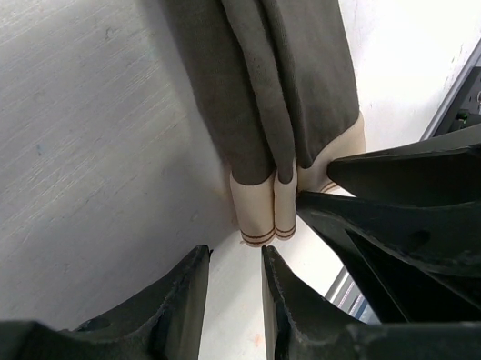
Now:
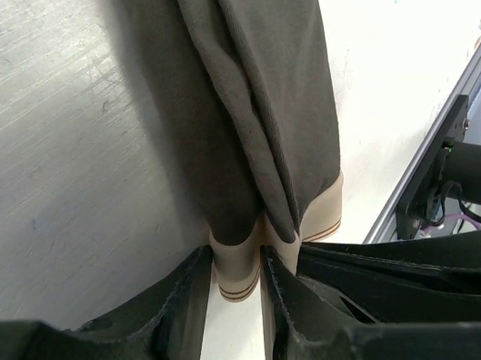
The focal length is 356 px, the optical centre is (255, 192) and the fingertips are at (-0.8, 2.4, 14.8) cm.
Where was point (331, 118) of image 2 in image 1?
[347, 57]
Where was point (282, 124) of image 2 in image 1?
[297, 57]
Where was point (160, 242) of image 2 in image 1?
[170, 185]
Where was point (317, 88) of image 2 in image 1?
[333, 26]
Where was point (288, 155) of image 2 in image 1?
[303, 90]
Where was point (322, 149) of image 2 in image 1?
[340, 86]
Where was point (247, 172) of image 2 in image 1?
[255, 109]
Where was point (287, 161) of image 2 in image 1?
[301, 95]
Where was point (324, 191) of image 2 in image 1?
[346, 130]
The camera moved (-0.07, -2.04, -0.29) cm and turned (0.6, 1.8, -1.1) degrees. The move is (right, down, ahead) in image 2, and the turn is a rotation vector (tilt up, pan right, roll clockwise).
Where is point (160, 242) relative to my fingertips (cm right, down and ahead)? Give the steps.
Match in image 1: (170, 185)
Lens distortion: small
Without the rotation = (170, 185) rotated by (-0.6, -1.8, 1.1) degrees = (158, 187)
Shift in y = 187 − 242 = -55 px
Pixels from centre = 187 − 192 = -5 px
Depth = (focal length × move down − pixels from centre × move ahead) / shift = (356 × (-2.04) − (-5) × (-0.29)) / (-55) = (-726.24 − 1.45) / (-55) = -727.69 / (-55) = 13.2 cm
Right of the camera = (x − centre x) × depth / focal length = (160 − 255) × 13.2 / 356 = -3.5 cm
Down from the camera = (y − centre y) × depth / focal length = (242 − 192) × 13.2 / 356 = 1.9 cm
Offset = (right, down, depth) − fingertips = (-3.5, 1.9, 13.2) − (-0.8, 2.4, 14.8) = (-2.7, -0.5, -1.6) cm
Is that point where the fingertips would close? maybe
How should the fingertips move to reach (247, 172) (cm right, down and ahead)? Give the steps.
Match in image 1: (255, 109)
Lens distortion: small
Without the rotation = (255, 109) rotated by (-0.6, -1.8, 1.1) degrees = (245, 113)
Shift in y = 113 − 172 = -59 px
Pixels from centre = 113 − 192 = -79 px
Depth = (focal length × move down − pixels from centre × move ahead) / shift = (356 × (-2.04) − (-79) × (-0.29)) / (-59) = (-726.24 − 22.91) / (-59) = -749.15 / (-59) = 12.7 cm
Right of the camera = (x − centre x) × depth / focal length = (247 − 255) × 12.7 / 356 = -0.3 cm
Down from the camera = (y − centre y) × depth / focal length = (172 − 192) × 12.7 / 356 = -0.7 cm
Offset = (right, down, depth) − fingertips = (-0.3, -0.7, 12.7) − (-0.8, 2.4, 14.8) = (0.5, -3.1, -2.1) cm
Is that point where the fingertips would close? no
